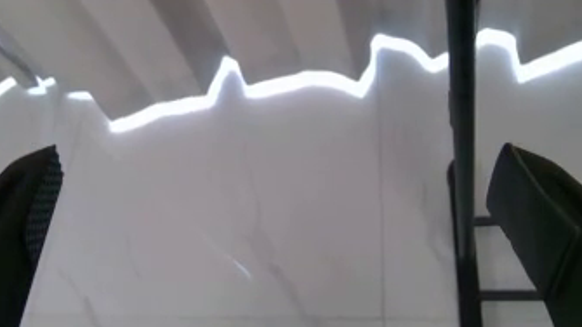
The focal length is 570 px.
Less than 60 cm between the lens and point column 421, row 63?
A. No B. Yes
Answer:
A
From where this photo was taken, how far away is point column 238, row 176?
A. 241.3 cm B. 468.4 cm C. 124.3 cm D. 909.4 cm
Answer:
C
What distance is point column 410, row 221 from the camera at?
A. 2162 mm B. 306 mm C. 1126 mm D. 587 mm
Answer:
C
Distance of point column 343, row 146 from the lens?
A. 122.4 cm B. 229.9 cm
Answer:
A
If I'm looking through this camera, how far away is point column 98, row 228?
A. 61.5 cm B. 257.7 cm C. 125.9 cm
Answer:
C
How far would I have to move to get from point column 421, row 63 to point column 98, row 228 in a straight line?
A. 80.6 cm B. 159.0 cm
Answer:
A
